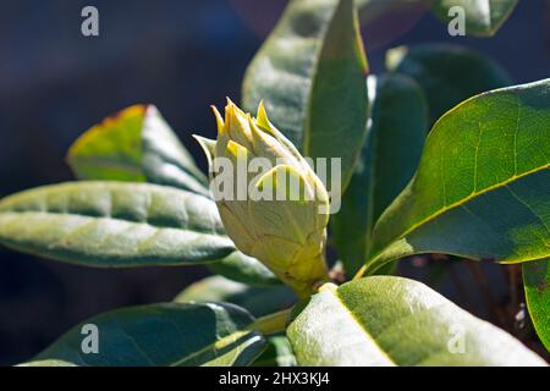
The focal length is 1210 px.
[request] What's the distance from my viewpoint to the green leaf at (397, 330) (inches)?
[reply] 8.3 in.
